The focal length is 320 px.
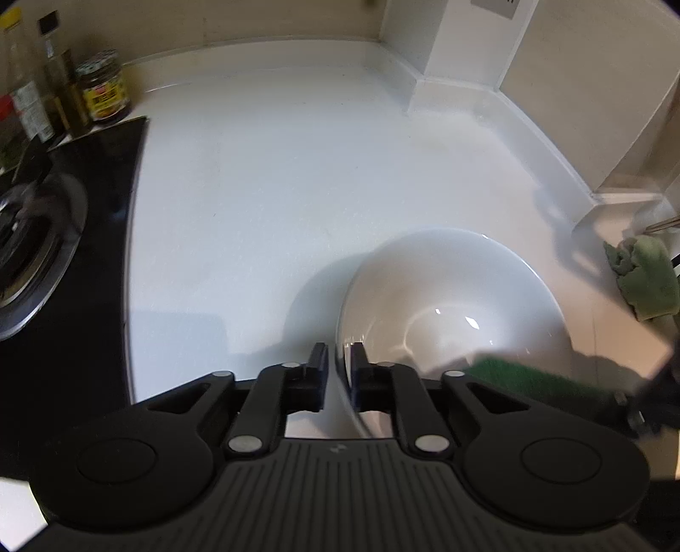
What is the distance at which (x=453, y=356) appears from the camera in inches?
7.85

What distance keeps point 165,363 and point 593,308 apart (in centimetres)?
40.2

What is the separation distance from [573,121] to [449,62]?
0.173 m

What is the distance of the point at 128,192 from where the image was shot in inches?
9.41

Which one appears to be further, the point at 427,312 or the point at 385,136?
the point at 385,136

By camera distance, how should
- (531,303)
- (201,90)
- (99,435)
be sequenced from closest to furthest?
(99,435) → (531,303) → (201,90)

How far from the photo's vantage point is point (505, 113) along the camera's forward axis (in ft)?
1.186

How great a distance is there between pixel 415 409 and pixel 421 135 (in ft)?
1.155

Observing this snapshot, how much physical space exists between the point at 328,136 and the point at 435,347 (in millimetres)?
241

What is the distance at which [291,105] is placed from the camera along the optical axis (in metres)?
0.336

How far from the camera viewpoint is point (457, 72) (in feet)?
1.112

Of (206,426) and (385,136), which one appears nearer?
(206,426)

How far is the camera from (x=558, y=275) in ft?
0.935

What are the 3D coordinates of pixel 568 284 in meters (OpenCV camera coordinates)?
(0.236, 0.002, 0.281)

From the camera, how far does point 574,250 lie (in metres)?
0.309

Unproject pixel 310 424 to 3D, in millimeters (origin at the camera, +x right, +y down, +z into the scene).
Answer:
(-22, 87, 185)

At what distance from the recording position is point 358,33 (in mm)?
371

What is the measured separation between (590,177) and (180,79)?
1.768 feet

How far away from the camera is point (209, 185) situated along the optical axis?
261mm

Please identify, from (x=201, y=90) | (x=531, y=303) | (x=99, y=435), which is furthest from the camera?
(x=201, y=90)

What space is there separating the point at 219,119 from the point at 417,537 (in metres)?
0.382

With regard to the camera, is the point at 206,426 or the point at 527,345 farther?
the point at 527,345

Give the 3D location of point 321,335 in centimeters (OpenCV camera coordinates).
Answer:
(-1.6, 3.6, 21.6)
